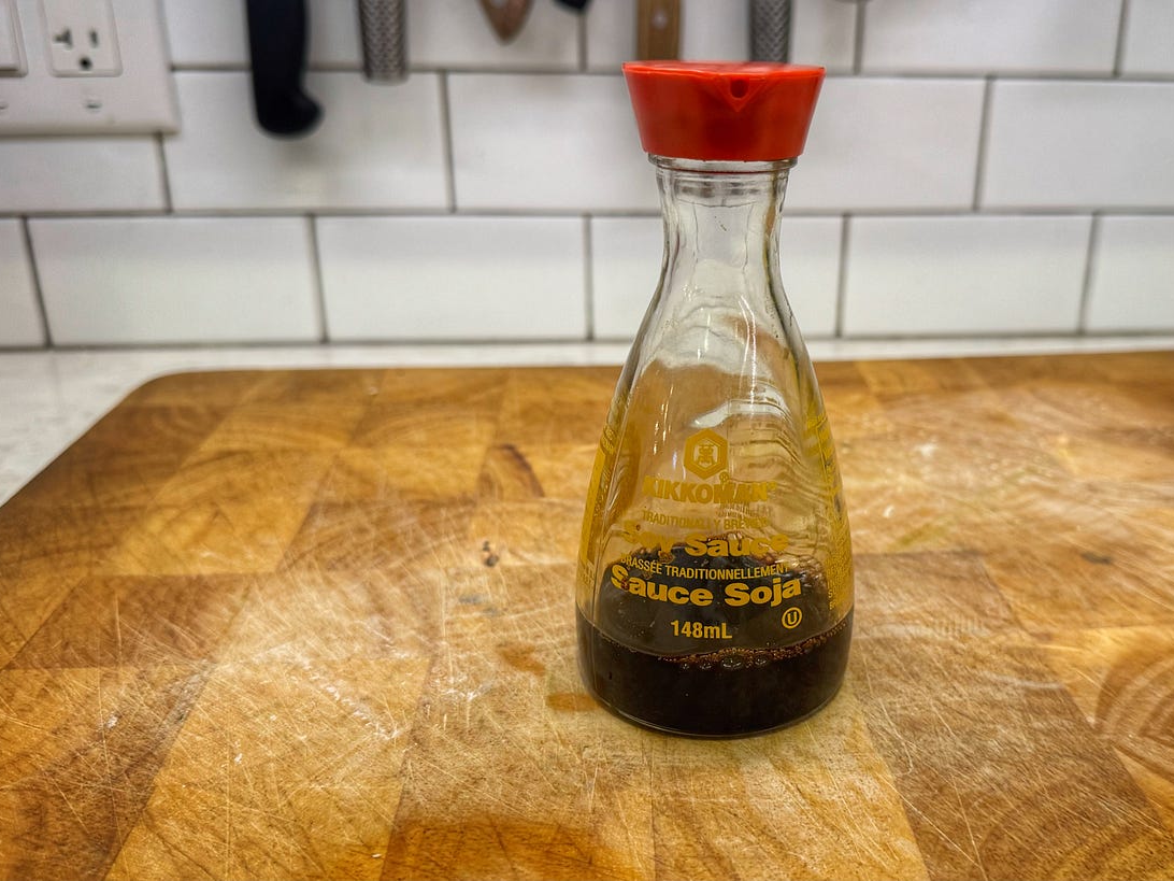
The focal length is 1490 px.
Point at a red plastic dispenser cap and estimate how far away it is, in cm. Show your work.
Position in the image: (722, 109)
Edges: (631, 105), (815, 109)
Size in pixels = √((815 − 631)² + (109 − 105)²) = 184 px
True size ≈ 3.6 cm
Depth = focal length × true size ÷ size in pixels = 1490 × 3.6 ÷ 184 = 29.2 cm
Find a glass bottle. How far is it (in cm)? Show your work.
Position in the image: (717, 439)
Edges: (713, 736), (722, 68)
Size in pixels = √((722 − 713)² + (736 − 68)²) = 668 px
True size ≈ 14.8 cm
Depth = focal length × true size ÷ size in pixels = 1490 × 14.8 ÷ 668 = 33.0 cm
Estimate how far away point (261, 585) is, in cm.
39.7
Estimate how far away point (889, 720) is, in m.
0.34
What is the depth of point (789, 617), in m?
0.33
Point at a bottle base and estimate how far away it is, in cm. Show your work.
Position in the image: (714, 684)
Edges: (586, 684), (840, 681)
Size in pixels = √((840 − 586)² + (684 − 681)²) = 254 px
True size ≈ 5.7 cm
Depth = focal length × true size ÷ size in pixels = 1490 × 5.7 ÷ 254 = 33.4 cm
